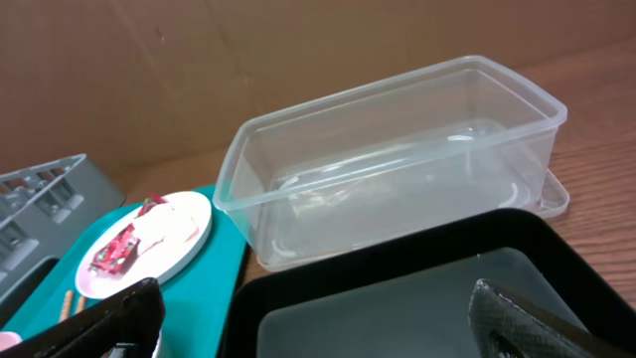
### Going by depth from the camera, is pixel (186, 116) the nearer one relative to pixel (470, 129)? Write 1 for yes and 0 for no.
0

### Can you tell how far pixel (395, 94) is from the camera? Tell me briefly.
Its depth is about 41.6 cm.

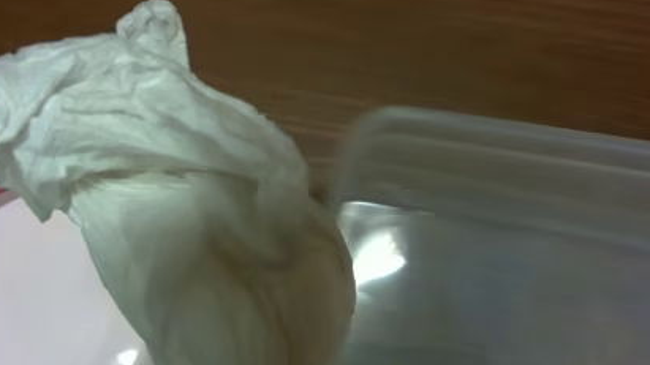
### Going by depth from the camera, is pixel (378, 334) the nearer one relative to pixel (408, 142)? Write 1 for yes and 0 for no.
0

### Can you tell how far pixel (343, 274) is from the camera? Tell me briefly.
Its depth is about 11.0 cm.

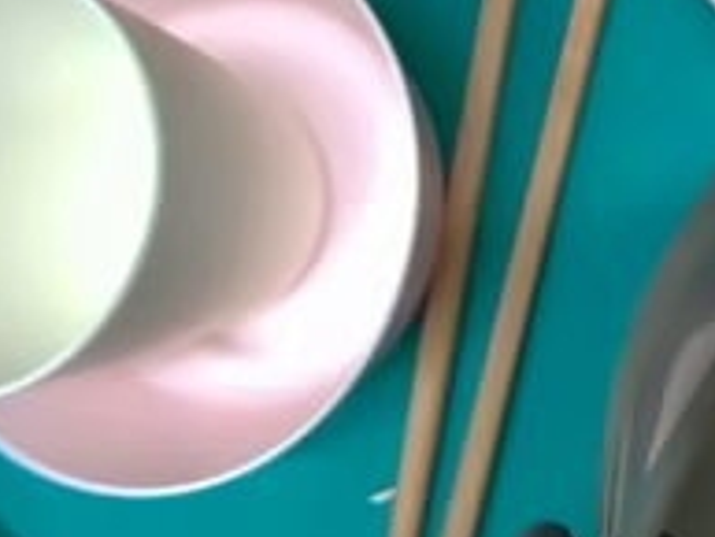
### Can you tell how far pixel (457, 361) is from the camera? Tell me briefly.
Its depth is about 27.1 cm.

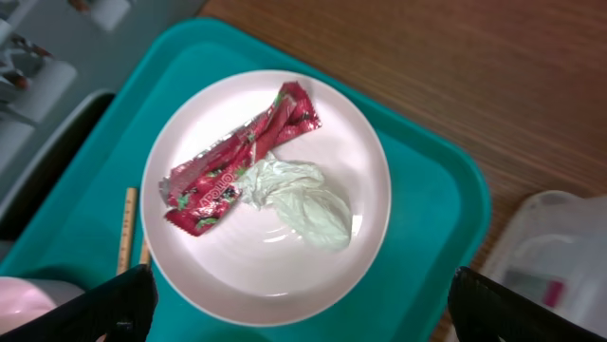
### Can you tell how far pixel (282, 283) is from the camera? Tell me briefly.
Its depth is about 22.6 cm.

